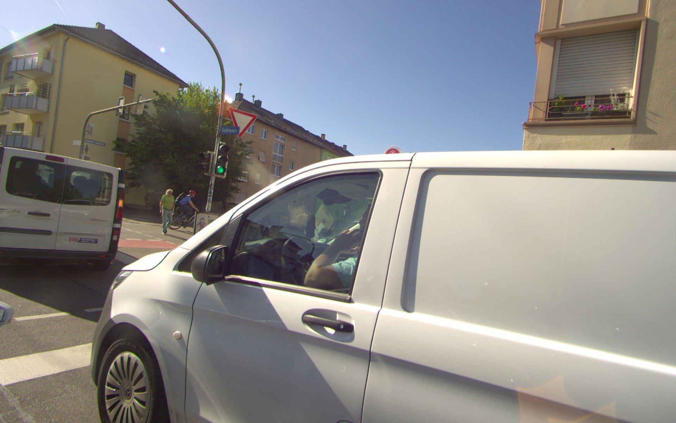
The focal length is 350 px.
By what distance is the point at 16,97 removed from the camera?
29574 mm

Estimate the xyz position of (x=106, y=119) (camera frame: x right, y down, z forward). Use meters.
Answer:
(-19.16, -7.99, 28.52)

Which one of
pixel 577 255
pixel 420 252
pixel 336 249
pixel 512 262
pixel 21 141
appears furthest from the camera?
pixel 21 141

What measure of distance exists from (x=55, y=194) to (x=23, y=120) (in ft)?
104

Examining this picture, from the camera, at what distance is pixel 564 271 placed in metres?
1.30

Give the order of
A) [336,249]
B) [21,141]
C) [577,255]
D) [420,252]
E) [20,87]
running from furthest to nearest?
[20,87] > [21,141] > [336,249] > [420,252] > [577,255]

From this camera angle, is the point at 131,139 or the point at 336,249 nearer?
the point at 336,249

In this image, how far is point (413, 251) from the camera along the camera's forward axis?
1.61 metres

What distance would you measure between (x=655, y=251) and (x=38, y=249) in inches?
285

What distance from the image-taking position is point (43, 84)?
25.3 m

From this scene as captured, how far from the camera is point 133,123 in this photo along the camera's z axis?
99.5 feet

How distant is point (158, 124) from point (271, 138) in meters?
18.4

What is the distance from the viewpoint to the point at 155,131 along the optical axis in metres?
27.1

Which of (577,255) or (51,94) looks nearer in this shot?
(577,255)

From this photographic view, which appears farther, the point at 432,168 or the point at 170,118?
the point at 170,118

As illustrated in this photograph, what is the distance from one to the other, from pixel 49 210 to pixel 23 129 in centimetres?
3205

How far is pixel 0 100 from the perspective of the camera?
31.9 metres

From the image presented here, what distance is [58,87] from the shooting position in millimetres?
25682

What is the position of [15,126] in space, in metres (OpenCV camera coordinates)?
(-27.73, -7.75, 29.74)

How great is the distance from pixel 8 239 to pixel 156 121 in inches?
951

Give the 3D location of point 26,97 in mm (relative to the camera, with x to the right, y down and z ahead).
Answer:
(-22724, -8585, 25204)

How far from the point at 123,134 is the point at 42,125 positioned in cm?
529

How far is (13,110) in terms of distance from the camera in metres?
26.0
